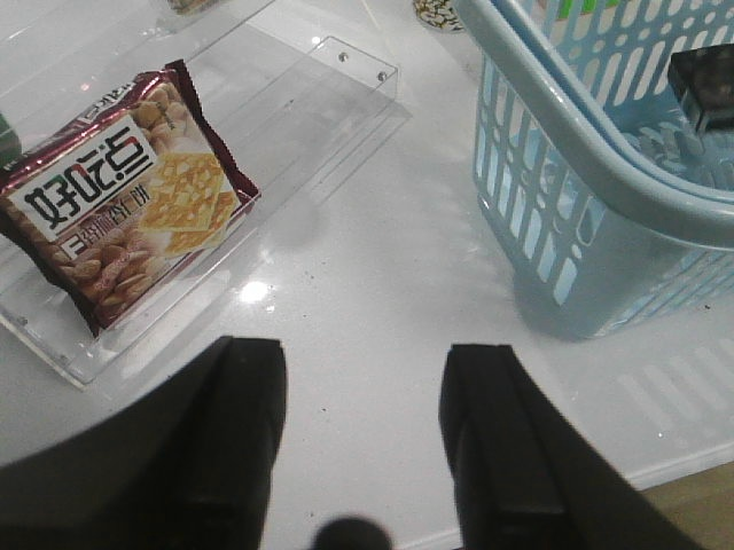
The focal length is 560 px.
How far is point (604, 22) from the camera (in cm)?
40.4
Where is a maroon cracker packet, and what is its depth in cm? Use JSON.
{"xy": [135, 188], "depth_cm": 34.5}
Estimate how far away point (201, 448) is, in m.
0.082
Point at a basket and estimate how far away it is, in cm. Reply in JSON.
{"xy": [608, 201], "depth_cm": 23.0}
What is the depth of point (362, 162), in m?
0.472
